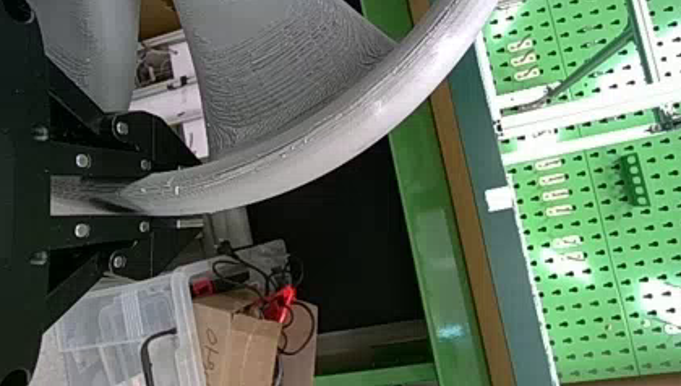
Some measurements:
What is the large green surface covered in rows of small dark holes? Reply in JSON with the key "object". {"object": "pegboard"}
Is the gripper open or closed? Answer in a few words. It appears to be open.
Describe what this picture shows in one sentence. A gripper with curved, ridged grey fingers on a black mount is seen near a clear plastic bin holding cardboard and cables, with a green pegboard on the right.
Where along the depth axis is the cardboard box located at 239,339, counting from the camera? ~66.8 cm
